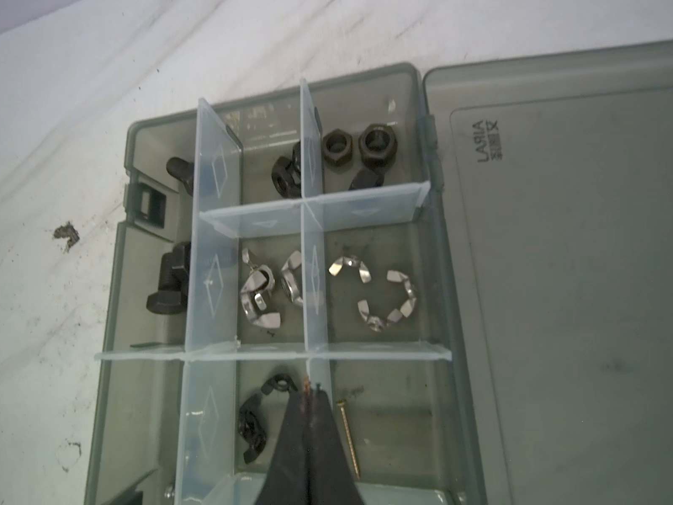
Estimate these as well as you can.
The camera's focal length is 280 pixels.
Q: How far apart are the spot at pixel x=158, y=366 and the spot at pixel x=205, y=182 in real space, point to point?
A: It comes to 133 mm.
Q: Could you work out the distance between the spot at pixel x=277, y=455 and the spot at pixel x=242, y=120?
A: Approximately 187 mm.
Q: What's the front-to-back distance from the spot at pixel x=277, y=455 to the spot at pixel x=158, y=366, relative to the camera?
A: by 129 mm
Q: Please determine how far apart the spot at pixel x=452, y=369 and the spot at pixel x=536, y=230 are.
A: approx 102 mm
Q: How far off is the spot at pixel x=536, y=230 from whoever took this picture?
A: Estimated at 182 mm.
